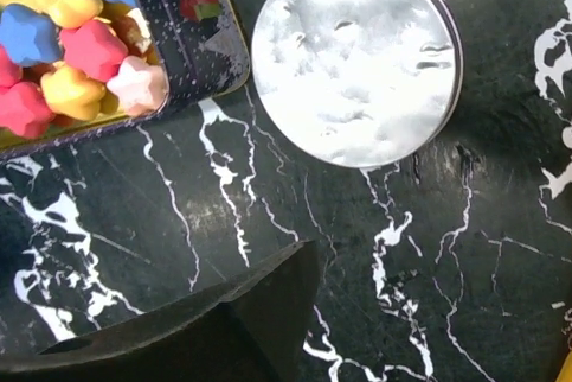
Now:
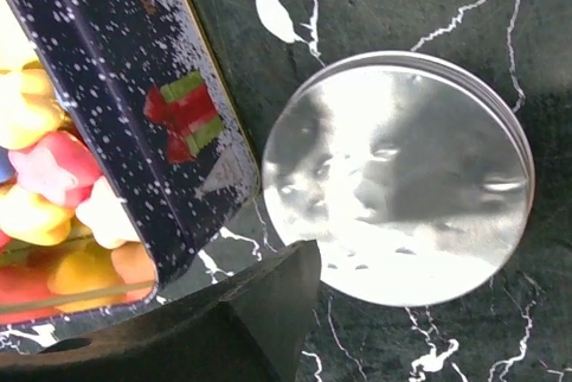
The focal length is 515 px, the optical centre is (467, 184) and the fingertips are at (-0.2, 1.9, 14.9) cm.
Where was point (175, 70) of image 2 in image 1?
out of view
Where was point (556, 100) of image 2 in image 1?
out of view
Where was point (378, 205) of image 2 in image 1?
[340, 76]
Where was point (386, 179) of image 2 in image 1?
[346, 53]
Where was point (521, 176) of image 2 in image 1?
[449, 47]
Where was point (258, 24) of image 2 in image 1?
out of view
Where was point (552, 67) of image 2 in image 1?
out of view
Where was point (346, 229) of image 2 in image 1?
[316, 98]
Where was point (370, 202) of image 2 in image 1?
[334, 72]
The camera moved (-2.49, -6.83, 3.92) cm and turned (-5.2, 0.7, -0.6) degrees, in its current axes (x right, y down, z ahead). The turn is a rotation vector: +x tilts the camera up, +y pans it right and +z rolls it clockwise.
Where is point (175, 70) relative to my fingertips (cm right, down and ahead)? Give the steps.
Match in image 1: out of view, so can't triangulate
Estimated depth: about 13.3 cm
Right of the camera = (x - centre x) * depth / focal length = (175 - 467) * 13.3 / 515 = -7.5 cm
Down from the camera = (y - centre y) * depth / focal length = (70 - 184) * 13.3 / 515 = -2.9 cm
Offset = (right, down, depth) - fingertips = (-7.5, -2.9, 13.3) - (-0.2, 1.9, 14.9) = (-7.3, -4.8, -1.6) cm
Between the fingers? no
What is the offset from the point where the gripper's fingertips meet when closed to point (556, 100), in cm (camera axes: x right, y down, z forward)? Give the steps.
Match in image 1: out of view, so can't triangulate
Estimated depth: about 15.3 cm
Right of the camera = (x - centre x) * depth / focal length = (556 - 467) * 15.3 / 515 = 2.6 cm
Down from the camera = (y - centre y) * depth / focal length = (100 - 184) * 15.3 / 515 = -2.5 cm
Offset = (right, down, depth) - fingertips = (2.6, -2.5, 15.3) - (-0.2, 1.9, 14.9) = (2.8, -4.4, 0.4) cm
Between the fingers? no
